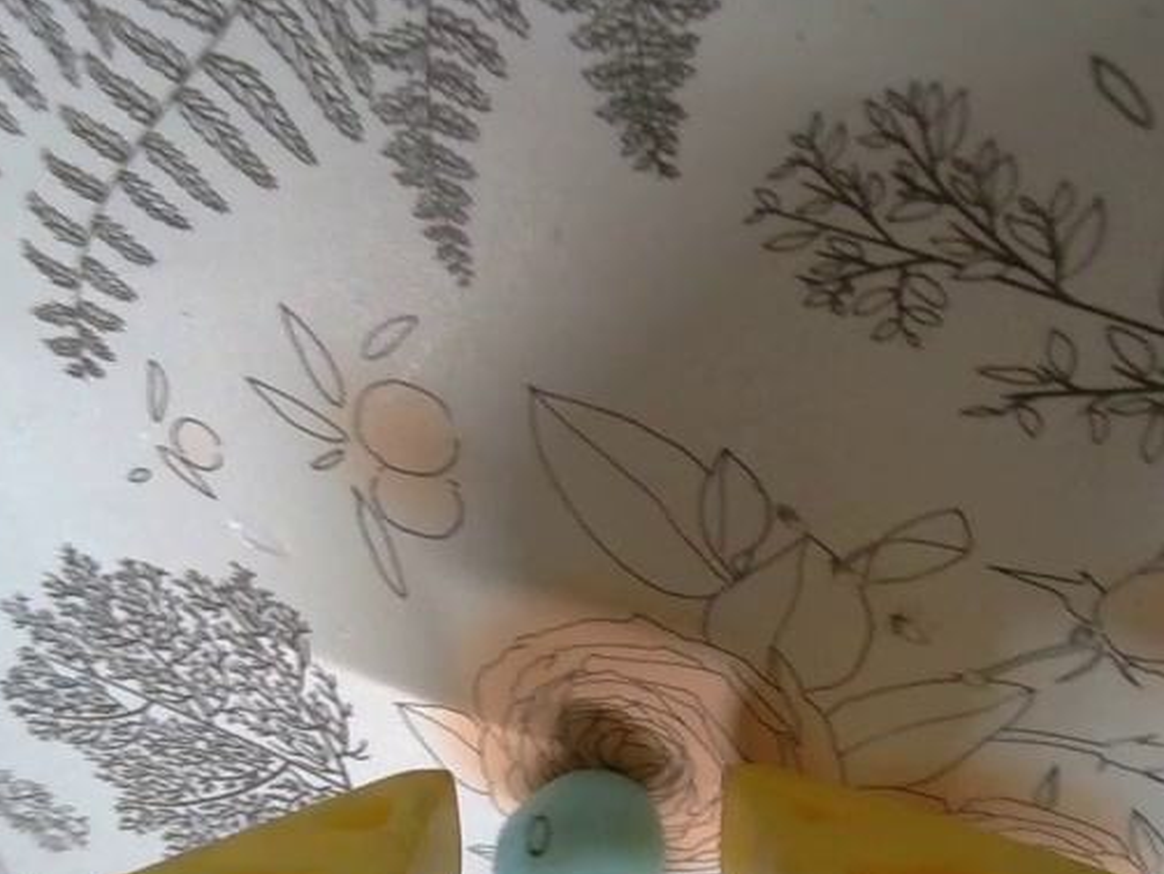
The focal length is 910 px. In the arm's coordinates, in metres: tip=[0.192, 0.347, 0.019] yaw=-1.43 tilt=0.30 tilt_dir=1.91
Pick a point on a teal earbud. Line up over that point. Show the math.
Teal earbud: pixel (578, 854)
Going straight down, the gripper lands at: (591, 807)
Offset right in the picture ≈ -0.001 m
Offset up in the picture ≈ -0.004 m
Picture right, in the arm's axes = (cos(yaw), sin(yaw)) = (cos(-1.43), sin(-1.43)) = (0.140, -0.990)
Picture up, in the arm's axes = (-sin(yaw), cos(yaw)) = (0.990, 0.140)
Move = offset right × picture right + offset up × picture up = -0.001 × (0.140, -0.990) + (-0.004) × (0.990, 0.140) = (-0.004, 0.000) m
Goal = tip + move = (0.192, 0.347) + (-0.004, 0.000) = (0.188, 0.347) m
Distance to move = √((-0.004)² + 0.000²) = 0.004 m
Lined up already (within 0.02 m)? 0.004 < 0.02, so yes
